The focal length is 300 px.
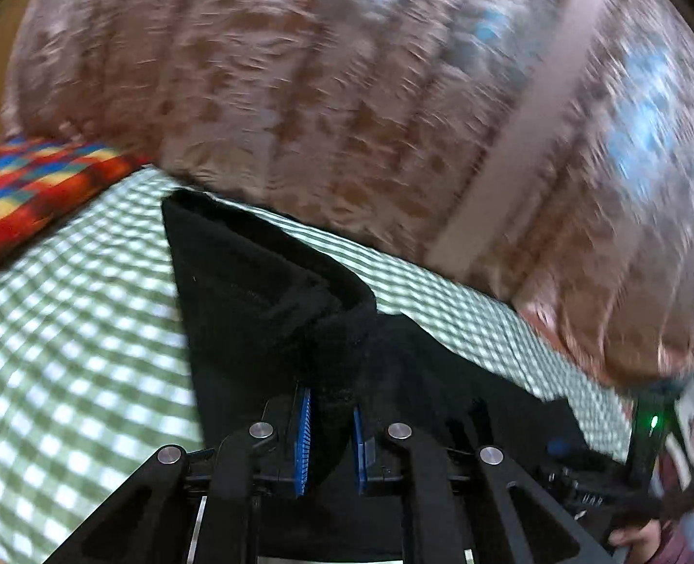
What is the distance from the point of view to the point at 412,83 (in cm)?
35.9

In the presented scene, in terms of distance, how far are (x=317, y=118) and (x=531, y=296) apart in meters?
0.57

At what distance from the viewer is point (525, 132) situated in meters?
0.38

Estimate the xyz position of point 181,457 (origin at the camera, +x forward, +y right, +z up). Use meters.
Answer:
(0.057, -0.041, -0.044)

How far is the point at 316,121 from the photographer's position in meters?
0.41

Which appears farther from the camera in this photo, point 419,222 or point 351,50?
point 419,222

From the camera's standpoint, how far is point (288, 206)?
510mm

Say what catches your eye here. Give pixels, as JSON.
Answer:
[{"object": "multicoloured cushion", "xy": [15, 205]}]

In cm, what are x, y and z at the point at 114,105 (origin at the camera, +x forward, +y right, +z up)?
(35.9, -42.8, 34.6)

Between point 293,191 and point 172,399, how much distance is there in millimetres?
392

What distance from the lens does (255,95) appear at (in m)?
0.37

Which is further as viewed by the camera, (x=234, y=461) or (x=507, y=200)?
(x=507, y=200)

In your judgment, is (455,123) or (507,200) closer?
(455,123)

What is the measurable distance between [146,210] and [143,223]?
3.7cm

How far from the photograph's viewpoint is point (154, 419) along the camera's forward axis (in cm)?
16.2

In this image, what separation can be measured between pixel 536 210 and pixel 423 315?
0.32 meters

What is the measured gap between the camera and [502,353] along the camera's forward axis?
448mm

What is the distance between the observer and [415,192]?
0.48 metres
